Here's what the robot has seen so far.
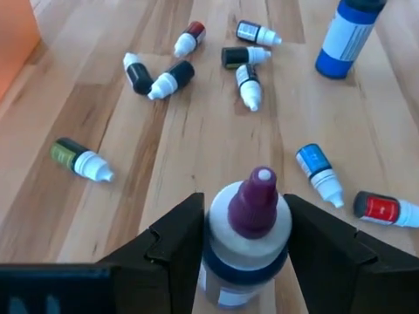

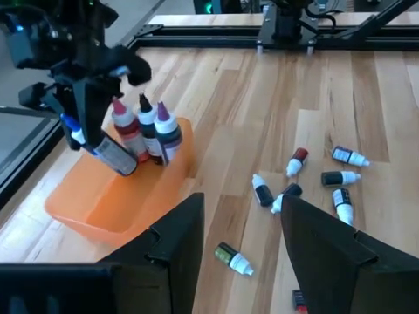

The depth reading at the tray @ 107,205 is 16.0 in.
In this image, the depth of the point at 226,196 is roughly 15.2 in.
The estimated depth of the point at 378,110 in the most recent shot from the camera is 17.8 in.
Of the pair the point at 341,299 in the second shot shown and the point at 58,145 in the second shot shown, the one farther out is the point at 58,145 in the second shot shown.
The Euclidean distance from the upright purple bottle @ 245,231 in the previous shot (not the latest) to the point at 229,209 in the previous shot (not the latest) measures 0.4 in.
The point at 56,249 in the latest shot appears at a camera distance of 14.6 in.
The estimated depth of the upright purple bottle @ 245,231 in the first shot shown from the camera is 3.3 in.
